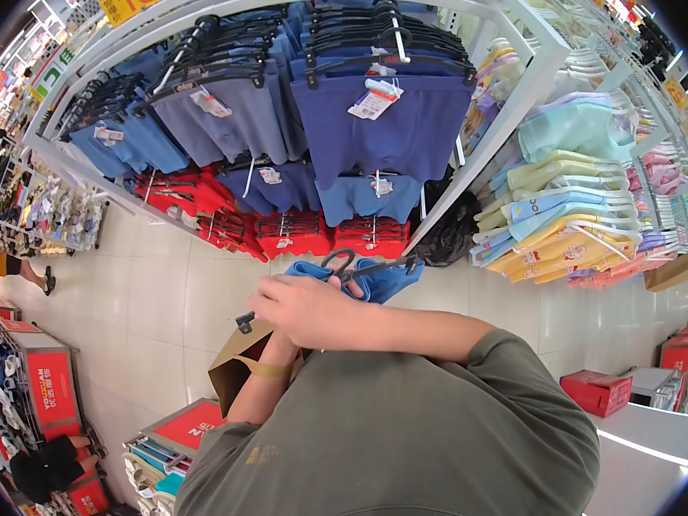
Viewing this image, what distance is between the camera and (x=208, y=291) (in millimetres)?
1519

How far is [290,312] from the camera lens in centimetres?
25.4

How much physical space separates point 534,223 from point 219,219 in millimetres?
1271

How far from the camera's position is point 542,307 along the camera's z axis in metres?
1.355

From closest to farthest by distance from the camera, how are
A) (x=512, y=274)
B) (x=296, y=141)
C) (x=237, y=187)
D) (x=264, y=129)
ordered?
(x=264, y=129), (x=296, y=141), (x=237, y=187), (x=512, y=274)

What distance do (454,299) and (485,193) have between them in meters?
0.635

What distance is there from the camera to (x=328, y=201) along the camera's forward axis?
0.848 meters

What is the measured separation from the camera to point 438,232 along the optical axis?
124.6 cm

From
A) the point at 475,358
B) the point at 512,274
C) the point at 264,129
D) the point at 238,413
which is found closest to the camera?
the point at 475,358

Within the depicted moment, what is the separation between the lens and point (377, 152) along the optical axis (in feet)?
1.774

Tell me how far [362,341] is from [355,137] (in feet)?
1.307

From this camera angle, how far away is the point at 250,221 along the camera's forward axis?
3.833ft

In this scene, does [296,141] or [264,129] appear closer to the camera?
[264,129]

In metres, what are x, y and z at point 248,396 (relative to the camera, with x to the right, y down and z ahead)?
(-0.145, 0.212, 0.345)

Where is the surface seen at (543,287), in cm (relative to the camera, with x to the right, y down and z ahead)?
(130.7, 18.1, 135.9)

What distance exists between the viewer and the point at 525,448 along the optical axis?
12.8 cm

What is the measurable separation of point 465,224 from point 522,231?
0.485 m

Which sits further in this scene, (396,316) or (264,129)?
(264,129)

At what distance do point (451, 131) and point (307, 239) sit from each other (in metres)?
0.807

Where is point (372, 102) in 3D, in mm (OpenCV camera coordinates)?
(50, -266, 394)

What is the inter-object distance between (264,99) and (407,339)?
1.496 feet

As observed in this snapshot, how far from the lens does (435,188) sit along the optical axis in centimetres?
136.7

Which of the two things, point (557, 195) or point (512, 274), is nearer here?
point (557, 195)
